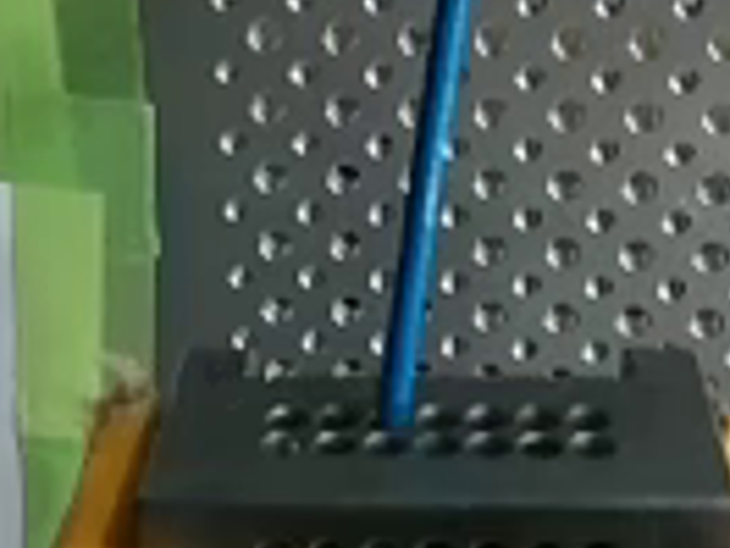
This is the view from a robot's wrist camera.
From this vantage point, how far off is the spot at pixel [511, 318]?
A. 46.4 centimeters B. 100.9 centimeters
A
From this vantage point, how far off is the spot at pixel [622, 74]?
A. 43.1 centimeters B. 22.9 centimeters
A
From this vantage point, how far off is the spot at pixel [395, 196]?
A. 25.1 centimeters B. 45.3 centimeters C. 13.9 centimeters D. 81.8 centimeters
B
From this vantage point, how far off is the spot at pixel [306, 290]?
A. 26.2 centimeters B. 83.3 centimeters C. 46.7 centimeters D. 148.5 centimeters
C
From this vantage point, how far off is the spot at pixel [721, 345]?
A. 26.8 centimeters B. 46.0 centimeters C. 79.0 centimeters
B
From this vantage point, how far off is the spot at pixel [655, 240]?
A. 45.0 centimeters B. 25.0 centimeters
A
